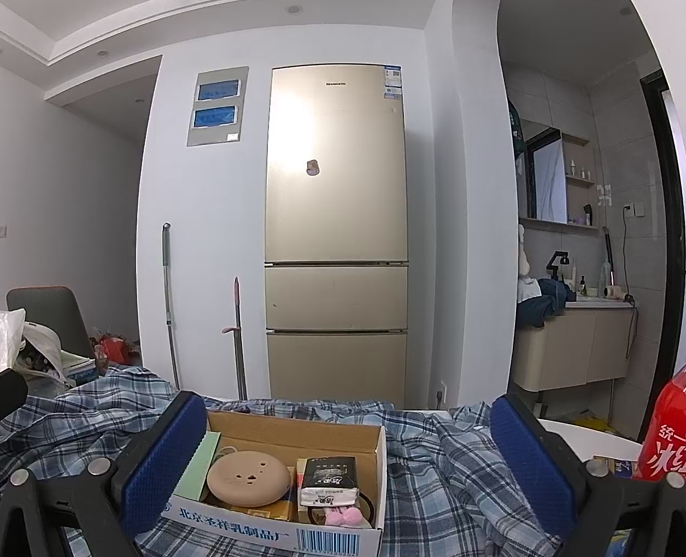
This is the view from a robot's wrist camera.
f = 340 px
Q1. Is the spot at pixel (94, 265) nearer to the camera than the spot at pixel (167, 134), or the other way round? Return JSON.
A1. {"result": "spot at pixel (167, 134)"}

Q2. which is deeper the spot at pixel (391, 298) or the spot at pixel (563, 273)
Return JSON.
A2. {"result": "spot at pixel (563, 273)"}

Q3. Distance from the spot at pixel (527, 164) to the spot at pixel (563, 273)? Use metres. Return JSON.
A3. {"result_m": 0.70}

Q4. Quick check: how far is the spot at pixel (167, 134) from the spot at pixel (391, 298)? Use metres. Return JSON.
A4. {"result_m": 1.60}

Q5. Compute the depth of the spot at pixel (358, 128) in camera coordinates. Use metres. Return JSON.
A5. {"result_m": 1.18}

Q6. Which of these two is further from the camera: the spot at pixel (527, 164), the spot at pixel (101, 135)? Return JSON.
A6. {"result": "spot at pixel (101, 135)"}

